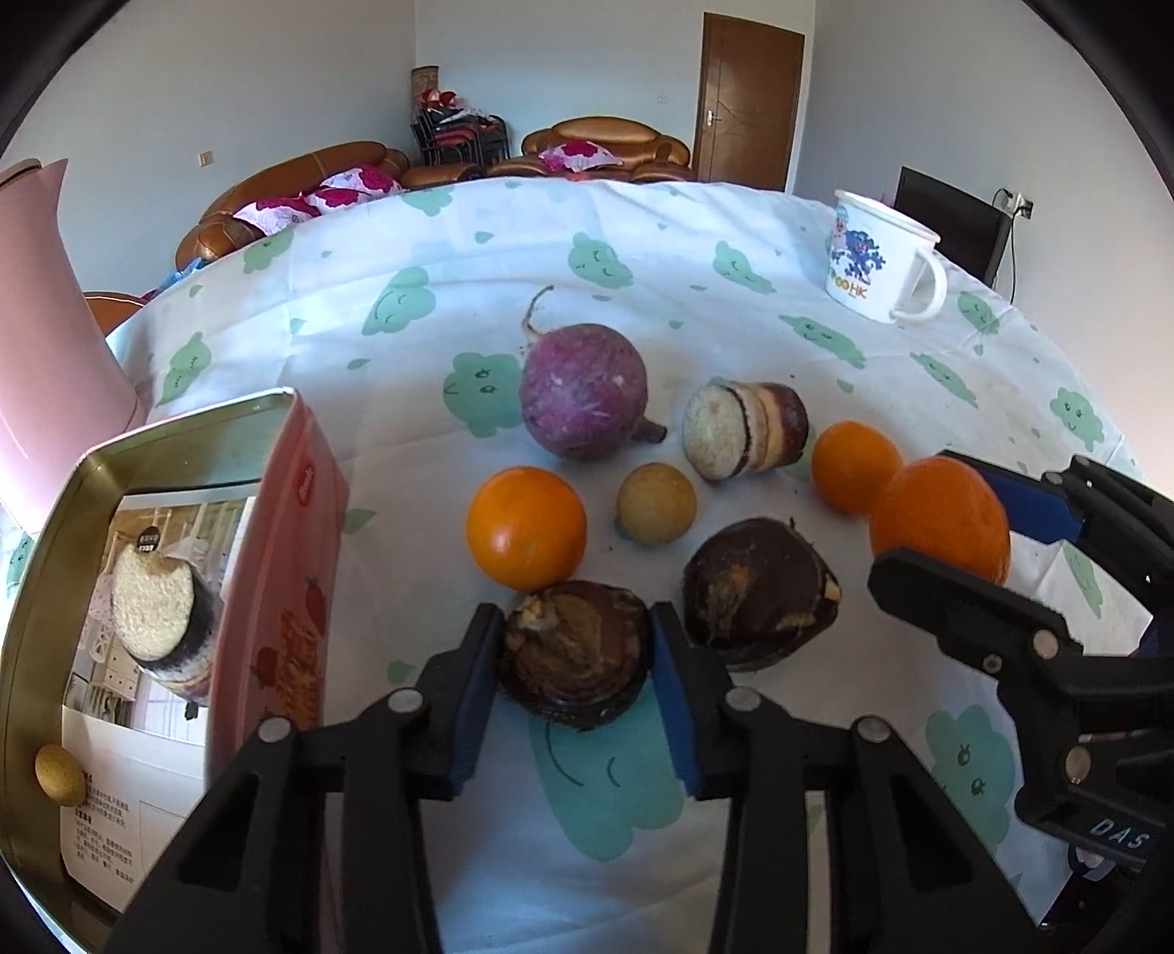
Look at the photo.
If arms enter from the left and right edges of the photo and the nearer arm always does the grasp, should the left arm take the open pink tin at (294, 558)? Yes.
Would the open pink tin at (294, 558) be cut away before the middle if you cropped the photo bit by bit from its right side? No.
